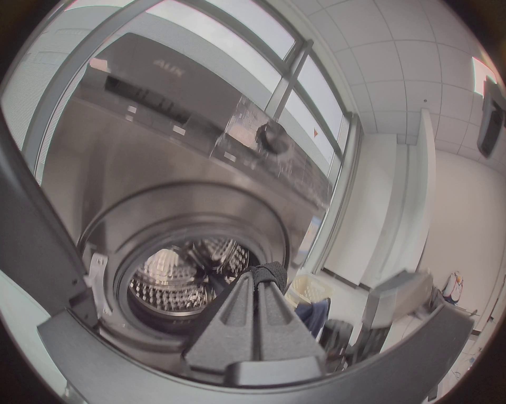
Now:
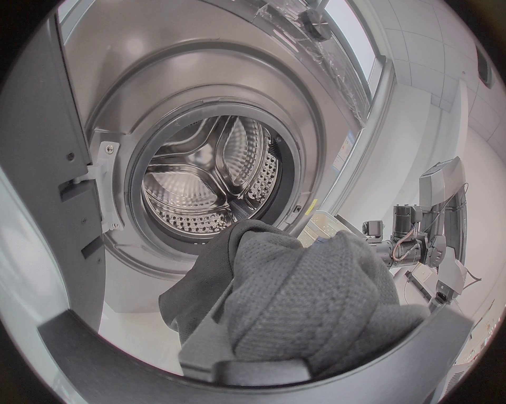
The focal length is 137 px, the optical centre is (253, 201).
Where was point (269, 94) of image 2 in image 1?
[230, 214]
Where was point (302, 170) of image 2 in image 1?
[269, 261]
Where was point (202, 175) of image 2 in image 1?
[181, 253]
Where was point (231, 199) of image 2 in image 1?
[209, 273]
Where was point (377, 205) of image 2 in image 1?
[362, 253]
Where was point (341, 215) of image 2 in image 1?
[327, 267]
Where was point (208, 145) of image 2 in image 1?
hidden
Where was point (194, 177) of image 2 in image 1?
[174, 254]
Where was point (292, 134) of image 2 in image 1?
[254, 240]
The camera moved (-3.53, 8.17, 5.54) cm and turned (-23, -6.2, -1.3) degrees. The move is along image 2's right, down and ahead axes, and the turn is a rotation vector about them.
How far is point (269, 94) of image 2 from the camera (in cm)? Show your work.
Match in image 1: (230, 214)
Lens distortion: too large to triangulate
Depth ≈ 16.2 cm
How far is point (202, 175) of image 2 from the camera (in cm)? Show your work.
Match in image 1: (181, 253)
Lens distortion: too large to triangulate
Depth ≈ 47.6 cm
